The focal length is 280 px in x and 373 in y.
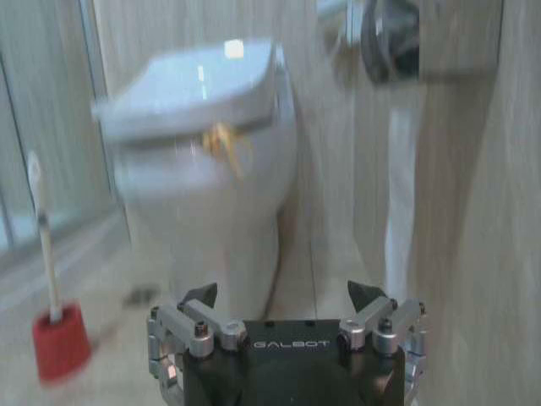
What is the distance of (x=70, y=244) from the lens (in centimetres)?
102.6

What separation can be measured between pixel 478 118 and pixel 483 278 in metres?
0.14

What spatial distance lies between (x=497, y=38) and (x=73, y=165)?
4.251ft

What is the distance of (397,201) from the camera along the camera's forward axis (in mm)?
391

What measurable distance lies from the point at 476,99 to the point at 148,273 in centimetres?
110.1

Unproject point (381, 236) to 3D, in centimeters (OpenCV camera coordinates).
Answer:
(31.3, 6.2, 78.9)

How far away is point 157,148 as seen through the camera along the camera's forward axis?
1.493 ft

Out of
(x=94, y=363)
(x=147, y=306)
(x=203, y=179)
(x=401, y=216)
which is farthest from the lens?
(x=147, y=306)

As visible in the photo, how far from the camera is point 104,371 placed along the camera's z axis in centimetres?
68.9

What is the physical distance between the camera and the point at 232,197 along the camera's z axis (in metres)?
0.53

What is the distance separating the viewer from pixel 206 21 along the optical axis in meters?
1.08

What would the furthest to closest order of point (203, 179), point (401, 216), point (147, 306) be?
point (147, 306) > point (203, 179) > point (401, 216)

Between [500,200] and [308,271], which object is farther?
[308,271]

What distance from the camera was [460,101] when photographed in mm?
353

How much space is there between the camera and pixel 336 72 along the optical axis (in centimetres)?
107.2

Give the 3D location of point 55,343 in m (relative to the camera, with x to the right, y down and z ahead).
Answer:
(-0.499, 0.235, 0.625)

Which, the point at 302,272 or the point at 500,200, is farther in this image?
the point at 302,272

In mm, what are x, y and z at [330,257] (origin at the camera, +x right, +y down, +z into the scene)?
(225, 145, 1063)

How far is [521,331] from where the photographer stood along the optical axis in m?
0.28

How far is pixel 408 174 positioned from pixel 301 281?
63.5cm

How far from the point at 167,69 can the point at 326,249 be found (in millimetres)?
745

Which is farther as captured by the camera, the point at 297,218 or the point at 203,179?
the point at 297,218

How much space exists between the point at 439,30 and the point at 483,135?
104mm
